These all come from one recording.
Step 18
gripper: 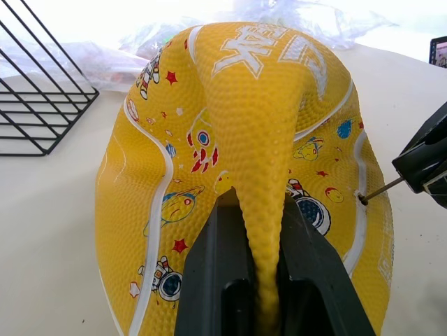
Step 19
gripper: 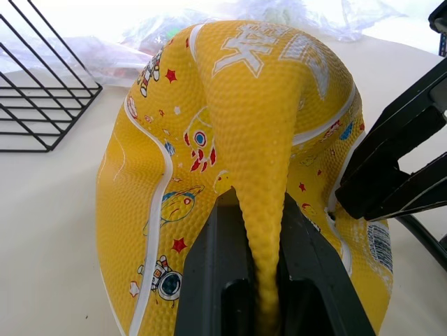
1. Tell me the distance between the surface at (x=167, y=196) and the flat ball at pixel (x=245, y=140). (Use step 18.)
6.3 centimeters
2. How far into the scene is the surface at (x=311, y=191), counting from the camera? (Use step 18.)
11.7 centimeters
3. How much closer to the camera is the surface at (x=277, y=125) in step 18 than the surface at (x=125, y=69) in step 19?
32.5 centimeters
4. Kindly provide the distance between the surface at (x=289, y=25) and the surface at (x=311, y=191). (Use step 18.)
55.2 centimeters
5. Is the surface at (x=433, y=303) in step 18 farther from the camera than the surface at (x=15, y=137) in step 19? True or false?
false
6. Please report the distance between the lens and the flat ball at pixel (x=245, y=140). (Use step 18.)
6.5 centimeters
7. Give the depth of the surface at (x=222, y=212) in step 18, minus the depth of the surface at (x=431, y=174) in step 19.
-2.9 centimeters
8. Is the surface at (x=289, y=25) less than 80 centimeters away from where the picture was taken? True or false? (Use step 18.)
true
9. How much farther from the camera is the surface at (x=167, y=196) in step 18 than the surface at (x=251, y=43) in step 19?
4.3 centimeters
